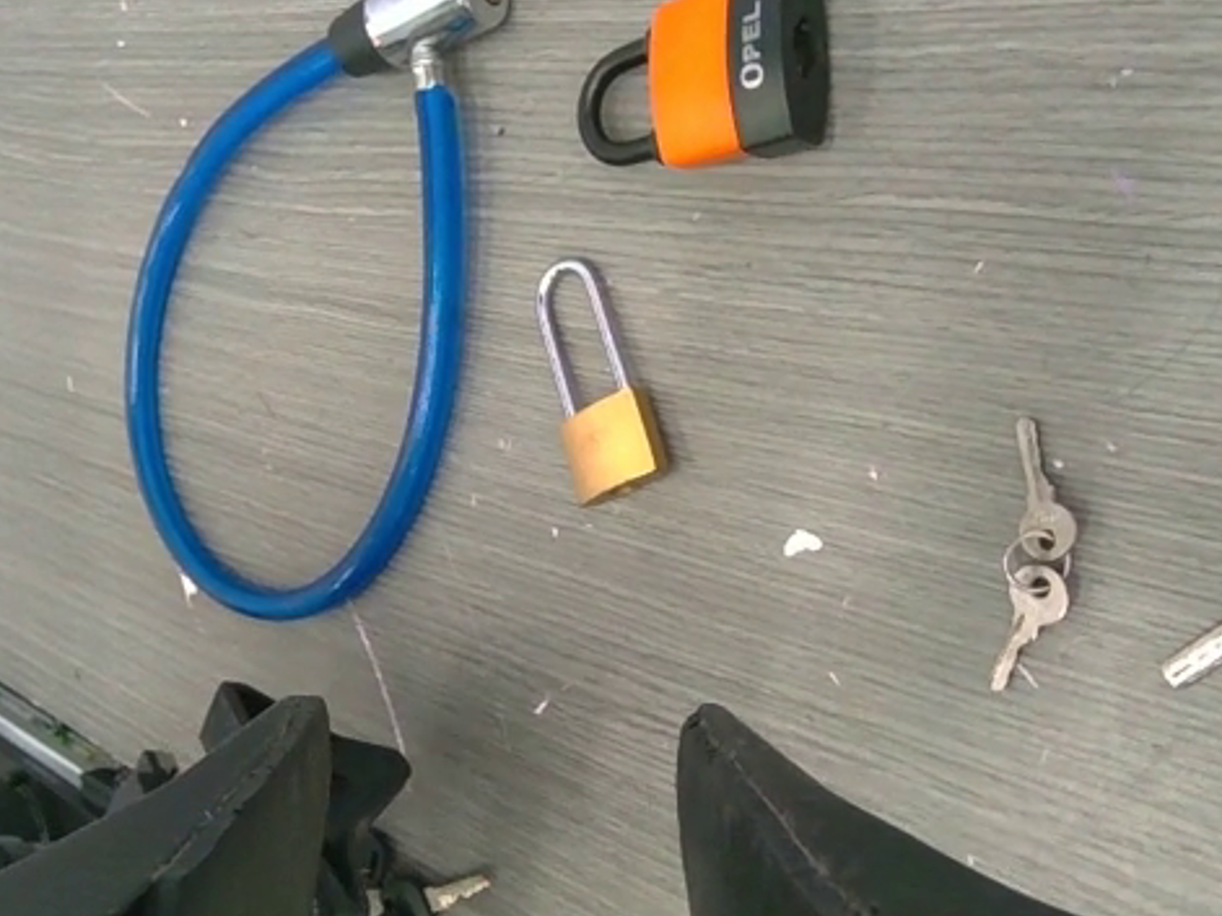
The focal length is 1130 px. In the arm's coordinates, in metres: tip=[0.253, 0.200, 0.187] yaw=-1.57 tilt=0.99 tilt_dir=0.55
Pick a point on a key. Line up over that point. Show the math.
Key: pixel (1039, 587)
Spot straight below the gripper: (933, 612)
Offset right in the image: about 0.025 m
Offset up in the image: about 0.008 m
Image right, in the arm's axes = (cos(yaw), sin(yaw)) = (cos(-1.57), sin(-1.57)) = (0.001, -1.000)
Image up, in the arm's axes = (-sin(yaw), cos(yaw)) = (1.000, 0.001)
Move = offset right * image right + offset up * image up = 0.025 * (0.001, -1.000) + 0.008 * (1.000, 0.001) = (0.008, -0.025) m
Goal = tip + move = (0.253, 0.200) + (0.008, -0.025) = (0.261, 0.175) m
Length of the move = sqrt(0.008^2 + (-0.025)^2) = 0.026 m
Lined up before moving (within 0.02 m)? 0.026 >= 0.02, so no
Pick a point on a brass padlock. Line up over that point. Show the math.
Brass padlock: pixel (611, 437)
Spot straight below the gripper: (933, 612)
Offset right in the image: about -0.089 m
Offset up in the image: about 0.047 m
Image right, in the arm's axes = (cos(yaw), sin(yaw)) = (cos(-1.57), sin(-1.57)) = (0.001, -1.000)
Image up, in the arm's axes = (-sin(yaw), cos(yaw)) = (1.000, 0.001)
Move = offset right * image right + offset up * image up = -0.089 * (0.001, -1.000) + 0.047 * (1.000, 0.001) = (0.047, 0.089) m
Goal = tip + move = (0.253, 0.200) + (0.047, 0.089) = (0.300, 0.289) m
Length of the move = sqrt(0.047^2 + 0.089^2) = 0.101 m
Lined up before moving (within 0.02 m)? 0.101 >= 0.02, so no
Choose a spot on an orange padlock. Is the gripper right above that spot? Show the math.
Orange padlock: pixel (735, 48)
Spot straight below the gripper: (933, 612)
Offset right in the image: about -0.042 m
Offset up in the image: about 0.140 m
Image right, in the arm's axes = (cos(yaw), sin(yaw)) = (cos(-1.57), sin(-1.57)) = (0.001, -1.000)
Image up, in the arm's axes = (-sin(yaw), cos(yaw)) = (1.000, 0.001)
Move = offset right * image right + offset up * image up = -0.042 * (0.001, -1.000) + 0.140 * (1.000, 0.001) = (0.140, 0.042) m
Goal = tip + move = (0.253, 0.200) + (0.140, 0.042) = (0.393, 0.242) m
Length of the move = sqrt(0.140^2 + 0.042^2) = 0.146 m
Lined up (within 0.02 m)? 0.146 >= 0.02, so no
